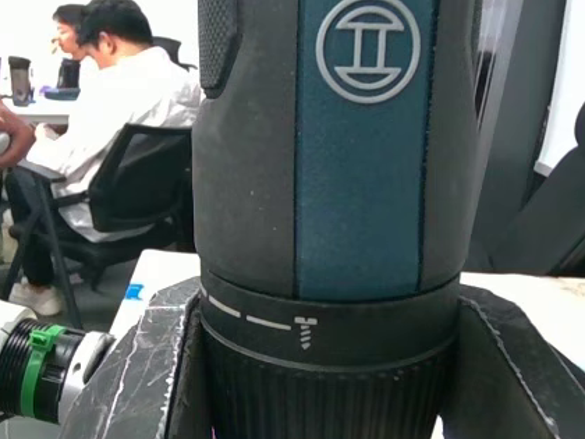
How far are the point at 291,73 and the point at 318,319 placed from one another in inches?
1.16

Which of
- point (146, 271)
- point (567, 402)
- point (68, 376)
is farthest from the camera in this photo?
point (146, 271)

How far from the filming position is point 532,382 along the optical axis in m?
0.063

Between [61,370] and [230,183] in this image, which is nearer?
[230,183]

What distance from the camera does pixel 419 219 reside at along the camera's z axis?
0.067 meters

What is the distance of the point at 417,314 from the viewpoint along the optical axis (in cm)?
7.0

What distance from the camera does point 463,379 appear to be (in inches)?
3.09

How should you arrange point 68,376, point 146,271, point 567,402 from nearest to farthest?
point 567,402 < point 68,376 < point 146,271

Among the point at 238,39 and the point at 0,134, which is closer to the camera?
the point at 238,39

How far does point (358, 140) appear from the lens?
0.209 feet

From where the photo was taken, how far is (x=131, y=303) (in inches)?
23.68

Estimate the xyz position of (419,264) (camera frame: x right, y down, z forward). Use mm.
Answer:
(16, 6, 68)

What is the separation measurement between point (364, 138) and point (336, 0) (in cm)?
1.5

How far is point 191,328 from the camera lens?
0.075 meters

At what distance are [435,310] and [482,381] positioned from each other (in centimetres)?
1.1

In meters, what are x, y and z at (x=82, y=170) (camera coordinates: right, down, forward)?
(-0.597, -0.139, 1.558)

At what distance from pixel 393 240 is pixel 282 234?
0.013 meters

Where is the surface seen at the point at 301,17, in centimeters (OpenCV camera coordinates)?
(0.1, -2.3, 6.2)

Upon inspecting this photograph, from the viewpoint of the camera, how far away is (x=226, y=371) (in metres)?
0.076

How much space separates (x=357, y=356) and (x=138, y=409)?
27 mm

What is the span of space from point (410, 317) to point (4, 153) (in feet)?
2.983

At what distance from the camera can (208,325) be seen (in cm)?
7.7

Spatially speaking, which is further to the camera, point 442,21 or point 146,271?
point 146,271
